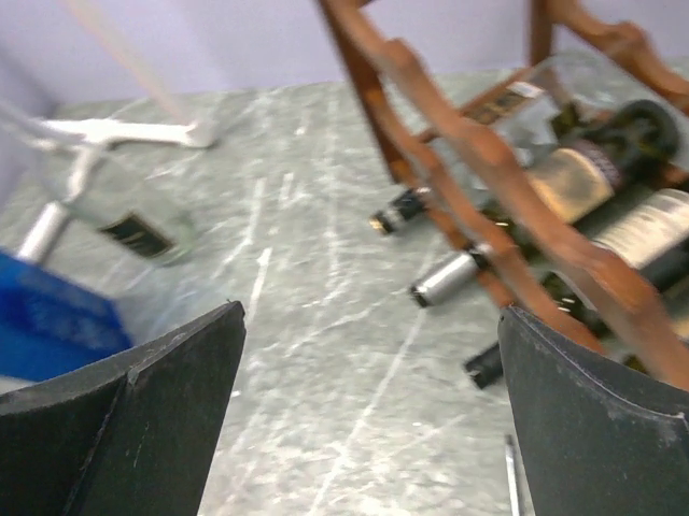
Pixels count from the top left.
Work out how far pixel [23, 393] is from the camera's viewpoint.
8.4 centimetres.

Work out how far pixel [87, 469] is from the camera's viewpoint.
7.8 centimetres.

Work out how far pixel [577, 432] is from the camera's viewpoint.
8.3 centimetres.

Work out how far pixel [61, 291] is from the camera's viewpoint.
54.4 centimetres.

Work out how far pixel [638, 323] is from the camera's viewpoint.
18.7 centimetres.

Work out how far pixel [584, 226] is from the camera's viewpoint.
42.1 centimetres.

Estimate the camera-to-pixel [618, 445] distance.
6.8 centimetres.

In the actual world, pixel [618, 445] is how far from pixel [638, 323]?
14.5 centimetres.

